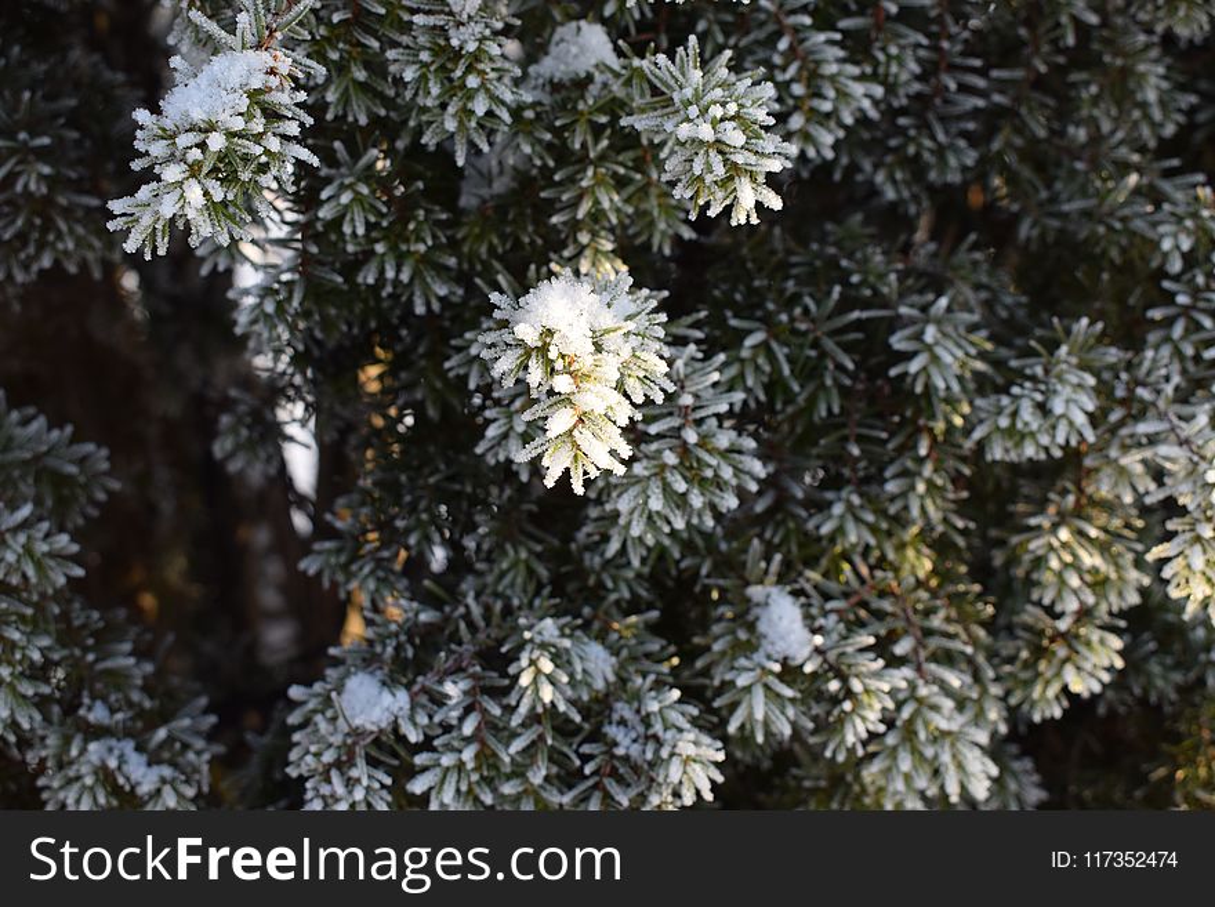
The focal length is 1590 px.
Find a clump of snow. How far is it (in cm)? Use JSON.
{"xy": [222, 89], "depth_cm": 55.5}
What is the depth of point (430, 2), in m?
0.63
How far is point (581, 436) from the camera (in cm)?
55.5
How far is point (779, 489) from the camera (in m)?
0.73
